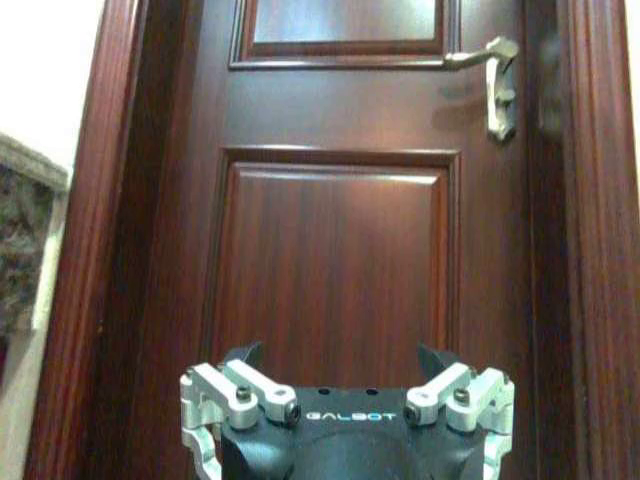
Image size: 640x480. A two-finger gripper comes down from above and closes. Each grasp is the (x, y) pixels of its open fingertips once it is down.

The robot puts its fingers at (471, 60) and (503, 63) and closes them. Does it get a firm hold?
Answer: No

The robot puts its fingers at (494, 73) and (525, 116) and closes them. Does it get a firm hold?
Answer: No

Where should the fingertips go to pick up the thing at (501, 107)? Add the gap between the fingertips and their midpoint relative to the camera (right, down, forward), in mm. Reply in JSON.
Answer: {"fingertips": [[484, 43], [487, 82]], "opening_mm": 58, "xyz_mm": [286, -241, 571]}

